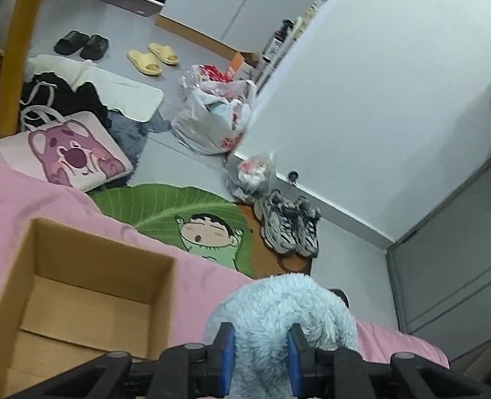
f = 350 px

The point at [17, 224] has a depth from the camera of 13.5 inches.
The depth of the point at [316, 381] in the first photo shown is 3.6 inches.
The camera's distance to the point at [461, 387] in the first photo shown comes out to 2.6 inches.
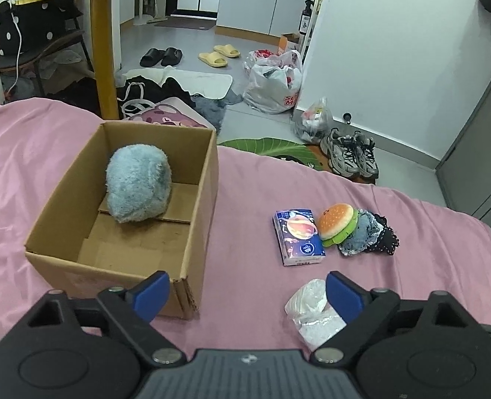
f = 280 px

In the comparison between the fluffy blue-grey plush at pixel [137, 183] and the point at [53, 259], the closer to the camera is the point at [53, 259].
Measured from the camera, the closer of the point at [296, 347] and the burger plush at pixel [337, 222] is the point at [296, 347].
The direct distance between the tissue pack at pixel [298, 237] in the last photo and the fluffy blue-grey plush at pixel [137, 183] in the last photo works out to 7.4 inches.
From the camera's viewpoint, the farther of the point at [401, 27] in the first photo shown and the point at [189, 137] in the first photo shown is the point at [189, 137] in the first photo shown.
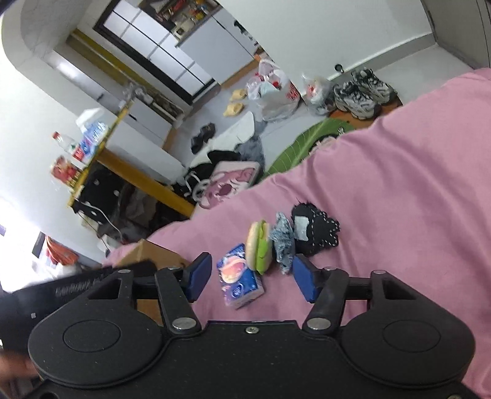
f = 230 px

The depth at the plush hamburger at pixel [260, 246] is 9.3 inches.
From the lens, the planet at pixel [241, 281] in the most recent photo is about 10.0 inches away.
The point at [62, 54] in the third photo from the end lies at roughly 54.3 inches from the camera.
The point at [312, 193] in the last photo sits 10.1 inches from the camera.
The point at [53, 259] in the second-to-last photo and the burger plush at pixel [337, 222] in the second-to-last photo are 11.7 inches apart.
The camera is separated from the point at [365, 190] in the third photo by 8.4 inches.
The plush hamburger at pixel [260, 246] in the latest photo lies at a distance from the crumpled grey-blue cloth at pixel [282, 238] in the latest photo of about 1.1 inches.
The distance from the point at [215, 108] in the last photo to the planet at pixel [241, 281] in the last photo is 83.3 inches.
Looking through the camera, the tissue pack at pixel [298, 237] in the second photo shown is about 12.5 inches away.
